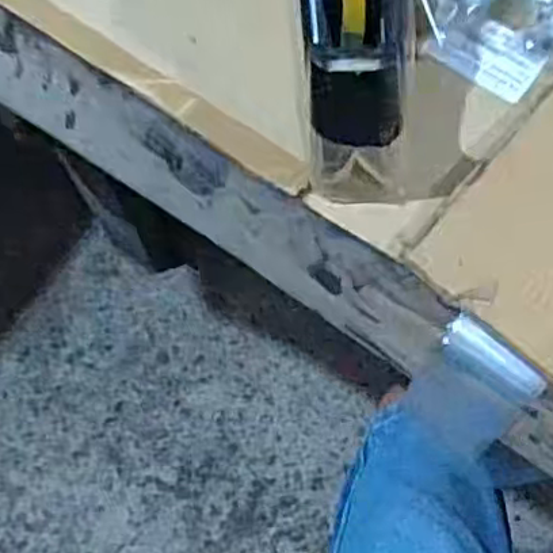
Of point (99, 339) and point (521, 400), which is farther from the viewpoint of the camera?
point (99, 339)

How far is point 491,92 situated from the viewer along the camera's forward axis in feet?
1.853

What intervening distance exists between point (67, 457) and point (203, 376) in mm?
240

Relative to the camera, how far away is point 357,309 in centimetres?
53.5

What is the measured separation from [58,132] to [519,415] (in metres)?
0.388

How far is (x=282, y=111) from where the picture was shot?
1.890 ft

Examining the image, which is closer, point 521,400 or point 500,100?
point 521,400

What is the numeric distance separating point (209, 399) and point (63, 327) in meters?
0.266

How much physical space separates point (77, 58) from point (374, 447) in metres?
0.345

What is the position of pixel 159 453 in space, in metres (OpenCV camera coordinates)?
(-0.178, 0.273, 1.278)

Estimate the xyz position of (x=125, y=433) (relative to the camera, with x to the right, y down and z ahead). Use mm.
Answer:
(-231, 246, 1305)

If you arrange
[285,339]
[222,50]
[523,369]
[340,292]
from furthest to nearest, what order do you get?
[285,339] > [222,50] > [340,292] > [523,369]

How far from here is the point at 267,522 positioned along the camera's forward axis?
3.987 feet

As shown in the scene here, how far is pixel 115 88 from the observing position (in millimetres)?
590

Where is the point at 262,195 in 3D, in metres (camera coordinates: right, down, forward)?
(-0.007, -0.049, 0.551)

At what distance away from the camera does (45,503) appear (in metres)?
1.273

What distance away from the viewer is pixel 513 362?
48.6 centimetres

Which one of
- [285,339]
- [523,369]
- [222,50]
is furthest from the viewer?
[285,339]

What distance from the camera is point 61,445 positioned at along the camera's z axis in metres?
1.312

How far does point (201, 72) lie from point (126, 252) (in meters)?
0.852

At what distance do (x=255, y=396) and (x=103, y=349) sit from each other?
25.7 cm

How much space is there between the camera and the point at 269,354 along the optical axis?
1344 millimetres
